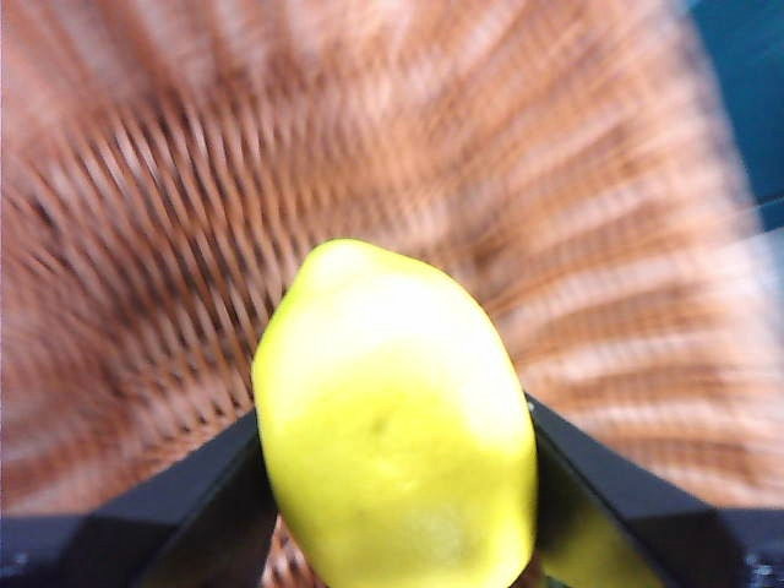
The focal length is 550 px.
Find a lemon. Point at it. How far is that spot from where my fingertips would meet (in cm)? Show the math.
Where the fingertips would meet: at (400, 407), depth ≈ 13.3 cm
Lemon: at (398, 424), depth ≈ 9.1 cm
Forward = object depth - fingertip depth = 9.1 - 13.3 = -4.2 cm
Right of the fingertips ≈ 0.0 cm
Down from the fingertips ≈ -0.6 cm
Straight-line distance = √(forward² + right² + down²) = √((-4.2)² + 0.0² + (-0.6)²) = 4.2 cm
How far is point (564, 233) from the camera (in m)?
0.168
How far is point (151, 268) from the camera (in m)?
0.166
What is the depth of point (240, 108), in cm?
17.0
